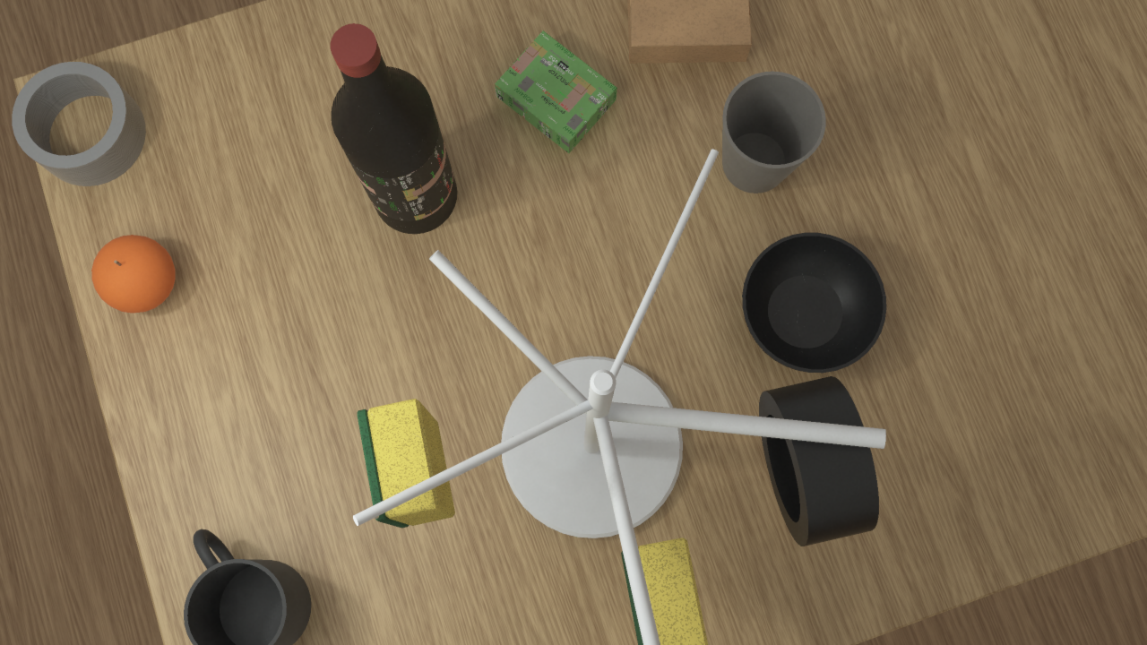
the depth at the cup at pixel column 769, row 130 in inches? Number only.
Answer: 40.7
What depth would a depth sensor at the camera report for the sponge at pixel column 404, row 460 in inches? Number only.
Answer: 26.0
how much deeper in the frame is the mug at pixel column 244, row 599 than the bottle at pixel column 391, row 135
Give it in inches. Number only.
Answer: 5.1
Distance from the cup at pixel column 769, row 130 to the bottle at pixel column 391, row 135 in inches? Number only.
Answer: 14.7
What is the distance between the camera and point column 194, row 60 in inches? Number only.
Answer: 41.7
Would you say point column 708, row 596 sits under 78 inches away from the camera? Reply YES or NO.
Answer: YES.
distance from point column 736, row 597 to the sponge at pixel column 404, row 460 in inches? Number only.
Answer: 16.1
